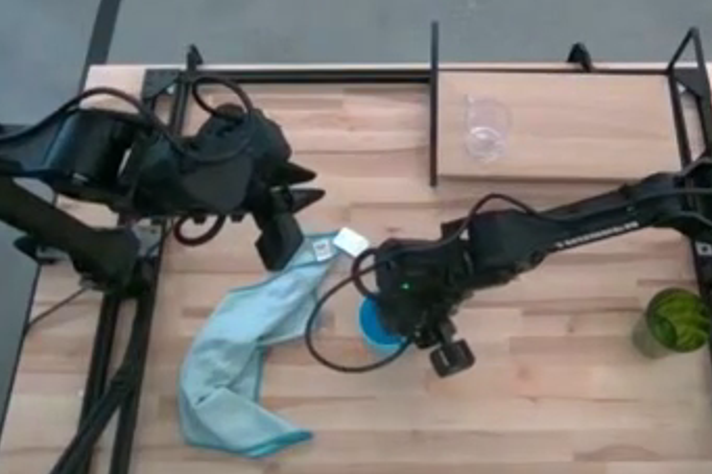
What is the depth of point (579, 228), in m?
0.695
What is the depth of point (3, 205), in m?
0.746
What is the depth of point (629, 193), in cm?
68.5
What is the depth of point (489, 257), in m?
0.717
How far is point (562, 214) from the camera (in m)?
0.709
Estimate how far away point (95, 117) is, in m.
0.557
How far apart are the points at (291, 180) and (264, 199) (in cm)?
7.6
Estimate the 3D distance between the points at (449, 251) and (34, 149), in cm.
42.4
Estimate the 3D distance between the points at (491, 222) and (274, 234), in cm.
24.3
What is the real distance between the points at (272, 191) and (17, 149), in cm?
22.3
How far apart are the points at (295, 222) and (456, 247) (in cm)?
20.5
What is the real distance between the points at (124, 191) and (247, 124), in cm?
12.9
